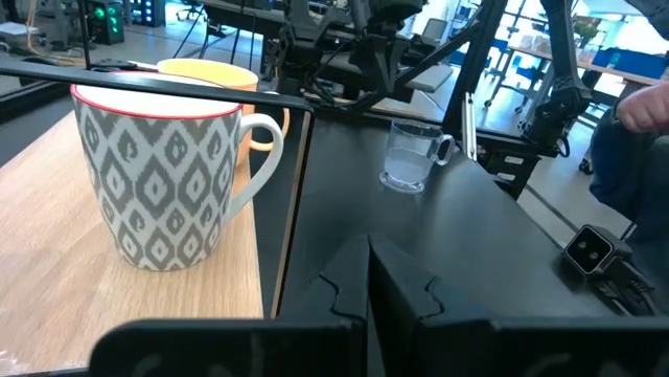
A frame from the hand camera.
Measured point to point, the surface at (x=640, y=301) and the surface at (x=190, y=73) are 481 mm apart.
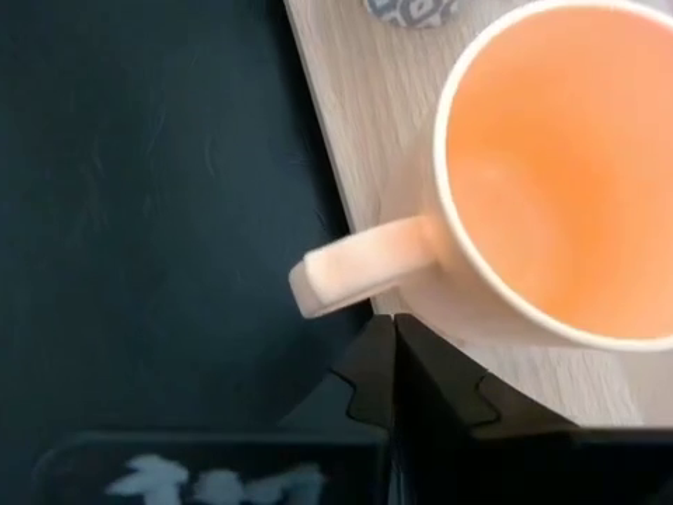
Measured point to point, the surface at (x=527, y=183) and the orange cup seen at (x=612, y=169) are 35 mm apart.
